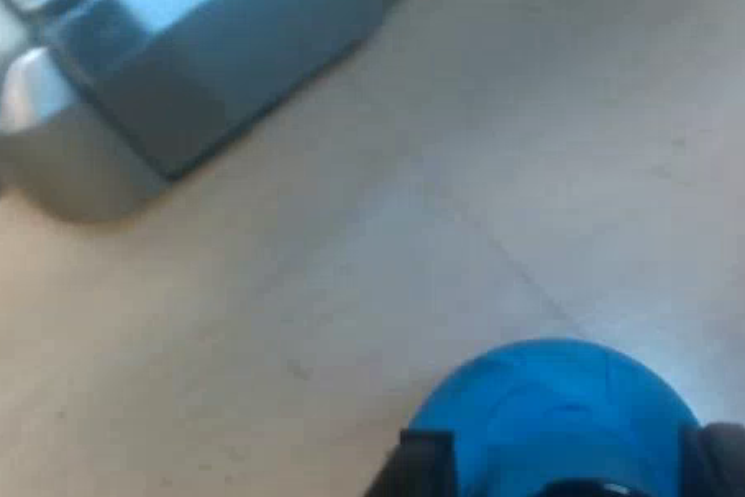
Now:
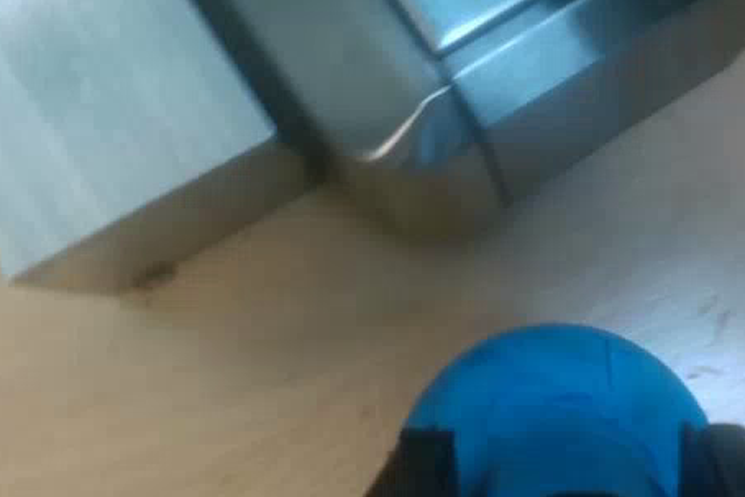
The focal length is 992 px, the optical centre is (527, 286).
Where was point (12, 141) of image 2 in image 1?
out of view
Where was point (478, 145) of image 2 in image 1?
[88, 102]
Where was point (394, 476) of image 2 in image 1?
on the gripper
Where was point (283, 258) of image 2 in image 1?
out of view
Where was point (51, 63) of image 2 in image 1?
out of view
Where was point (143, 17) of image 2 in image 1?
out of view
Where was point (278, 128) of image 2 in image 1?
out of view
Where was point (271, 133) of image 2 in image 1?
out of view
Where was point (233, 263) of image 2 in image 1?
out of view
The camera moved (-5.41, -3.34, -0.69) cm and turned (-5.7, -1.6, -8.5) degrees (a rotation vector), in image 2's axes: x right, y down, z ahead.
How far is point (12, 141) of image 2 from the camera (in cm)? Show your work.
Match in image 1: out of view, so can't triangulate
Estimated depth ≈ 16.8 cm
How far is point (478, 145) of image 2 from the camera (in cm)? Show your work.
Match in image 1: (88, 102)
Lens distortion: small
With the camera's turn undone = (88, 102) rotated by (5.7, 1.6, 8.5) degrees = (149, -62)
Disparity in x = 149 - 478 = -329 px
Pixels from centre = 149 - 527 = -378 px
Depth = (focal length * move right - pixels from centre * move ahead) / disparity = (992 * (-5.41) - (-378) * (-0.69)) / (-329) = (-5366.72 - 260.82) / (-329) = -5627.54 / (-329) = 17.1 cm
